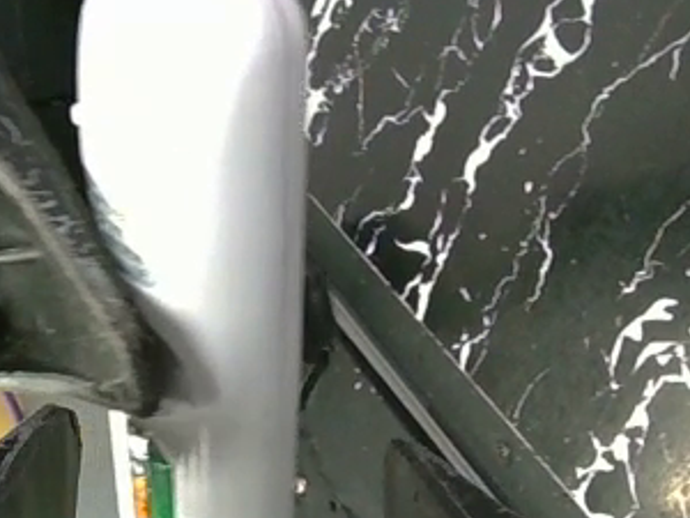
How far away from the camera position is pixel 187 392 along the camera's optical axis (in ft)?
0.423

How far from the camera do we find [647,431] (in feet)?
1.103

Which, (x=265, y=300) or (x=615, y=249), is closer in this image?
(x=265, y=300)

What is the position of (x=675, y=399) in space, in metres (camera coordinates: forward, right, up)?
(0.330, 0.116, -0.050)

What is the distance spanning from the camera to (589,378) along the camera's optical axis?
35.6 centimetres

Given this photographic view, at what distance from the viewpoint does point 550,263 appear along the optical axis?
374mm

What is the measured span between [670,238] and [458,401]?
0.119 m

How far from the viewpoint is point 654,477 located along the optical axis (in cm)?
33.3

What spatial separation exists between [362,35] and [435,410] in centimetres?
19.1

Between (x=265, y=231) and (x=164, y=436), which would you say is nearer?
(x=265, y=231)

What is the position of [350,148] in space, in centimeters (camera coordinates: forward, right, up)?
(47.0, 0.2, 5.5)

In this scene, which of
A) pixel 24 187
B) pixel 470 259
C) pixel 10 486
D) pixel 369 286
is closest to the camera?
pixel 10 486

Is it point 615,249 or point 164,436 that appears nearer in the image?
point 164,436

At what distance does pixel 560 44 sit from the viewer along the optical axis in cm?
37.7

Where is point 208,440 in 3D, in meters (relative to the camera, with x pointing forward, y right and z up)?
(0.133, -0.021, -0.027)

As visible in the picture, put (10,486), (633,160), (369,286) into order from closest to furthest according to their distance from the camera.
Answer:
(10,486) < (633,160) < (369,286)

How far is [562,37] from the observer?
0.376m

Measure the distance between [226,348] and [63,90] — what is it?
9.1 cm

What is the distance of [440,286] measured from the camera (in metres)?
0.418

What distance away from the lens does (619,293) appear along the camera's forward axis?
349 mm

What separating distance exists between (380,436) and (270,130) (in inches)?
13.48

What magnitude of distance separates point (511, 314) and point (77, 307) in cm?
27.9
